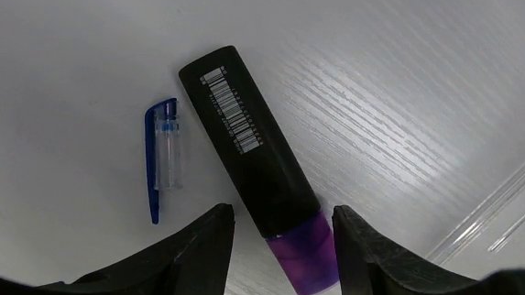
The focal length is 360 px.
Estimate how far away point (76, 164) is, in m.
0.137
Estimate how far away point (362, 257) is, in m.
0.088
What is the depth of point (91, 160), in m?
0.137
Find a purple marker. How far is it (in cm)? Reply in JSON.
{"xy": [259, 160], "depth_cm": 13.5}
